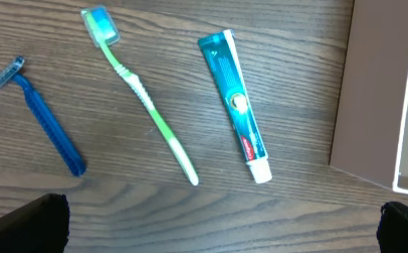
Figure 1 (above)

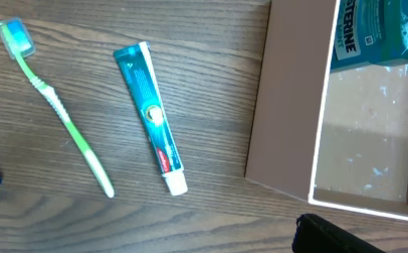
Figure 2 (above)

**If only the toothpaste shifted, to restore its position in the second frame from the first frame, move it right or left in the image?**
Left

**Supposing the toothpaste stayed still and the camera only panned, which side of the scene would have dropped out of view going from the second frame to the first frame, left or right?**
Right

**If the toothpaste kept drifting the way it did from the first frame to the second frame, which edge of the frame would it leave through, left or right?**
Left

